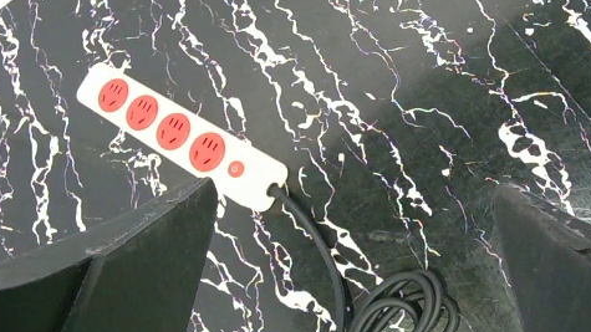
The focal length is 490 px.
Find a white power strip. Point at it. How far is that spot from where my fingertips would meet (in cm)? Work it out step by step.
Where the fingertips would meet: at (355, 195), depth ≈ 14.9 cm
White power strip: at (179, 141), depth ≈ 43.5 cm
Ahead = object depth - fingertip depth = 43.5 - 14.9 = 28.6 cm
Right of the fingertips ≈ -16.1 cm
Down from the fingertips ≈ -1.2 cm
Distance = √(ahead² + right² + down²) = √(28.6² + (-16.1)² + (-1.2)²) = 32.8 cm
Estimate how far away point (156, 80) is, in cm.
50.5
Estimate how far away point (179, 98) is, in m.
0.489
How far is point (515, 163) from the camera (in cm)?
37.1
